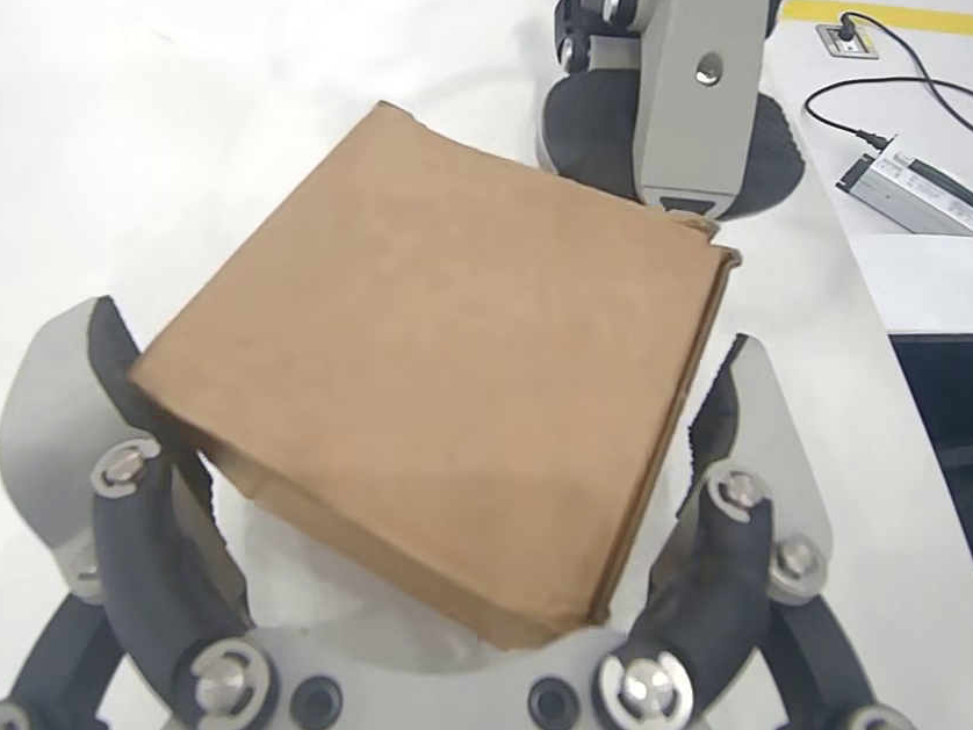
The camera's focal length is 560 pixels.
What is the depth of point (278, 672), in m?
0.06
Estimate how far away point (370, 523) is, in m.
0.08
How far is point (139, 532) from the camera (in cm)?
7.3
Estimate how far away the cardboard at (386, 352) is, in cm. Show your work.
Real size ≈ 8.4 cm
Opposite edges: (208, 284), (660, 459)
Apparent size = √((660 - 208)² + (459 - 284)²) = 485 px
Depth = focal length × real size / apparent size = 560 × 8.4 / 485 = 9.7 cm
